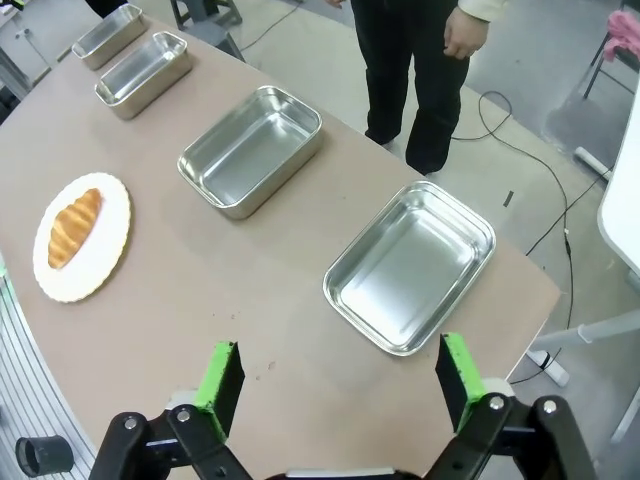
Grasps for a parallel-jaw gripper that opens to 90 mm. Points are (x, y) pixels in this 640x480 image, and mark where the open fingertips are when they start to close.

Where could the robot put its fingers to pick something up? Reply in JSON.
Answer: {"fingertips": [[366, 208], [405, 234]]}

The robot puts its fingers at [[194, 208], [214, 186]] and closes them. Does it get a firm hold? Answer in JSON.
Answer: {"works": true}

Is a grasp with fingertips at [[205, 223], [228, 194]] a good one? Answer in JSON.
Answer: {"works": true}

